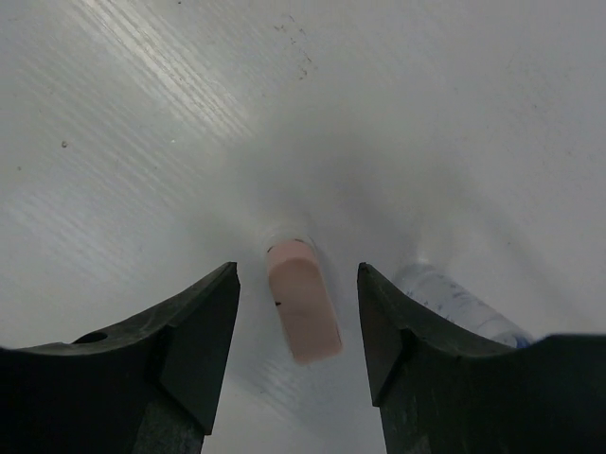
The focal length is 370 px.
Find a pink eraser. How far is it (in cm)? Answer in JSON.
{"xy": [303, 298], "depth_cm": 15.4}
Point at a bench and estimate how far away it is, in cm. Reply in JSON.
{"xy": [143, 124], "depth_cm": 16.7}
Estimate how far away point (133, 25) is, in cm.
15.8
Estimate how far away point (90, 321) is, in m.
0.182
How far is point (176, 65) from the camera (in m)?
0.164
